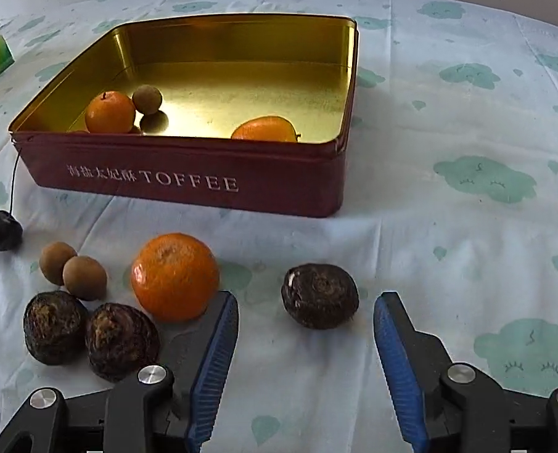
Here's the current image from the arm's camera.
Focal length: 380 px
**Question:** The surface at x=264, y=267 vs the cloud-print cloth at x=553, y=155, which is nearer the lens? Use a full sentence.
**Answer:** Of the surface at x=264, y=267 and the cloud-print cloth at x=553, y=155, nearest the camera position is the surface at x=264, y=267.

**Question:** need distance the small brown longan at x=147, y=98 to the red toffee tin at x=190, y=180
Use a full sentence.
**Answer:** The direct distance between the small brown longan at x=147, y=98 and the red toffee tin at x=190, y=180 works out to 11.5 cm.

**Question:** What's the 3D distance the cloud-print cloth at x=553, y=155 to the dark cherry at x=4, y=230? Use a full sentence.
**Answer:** From the cloud-print cloth at x=553, y=155 to the dark cherry at x=4, y=230 it is 39.5 cm.

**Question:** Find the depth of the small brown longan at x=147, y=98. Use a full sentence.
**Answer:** The estimated depth of the small brown longan at x=147, y=98 from the camera is 27.6 cm.

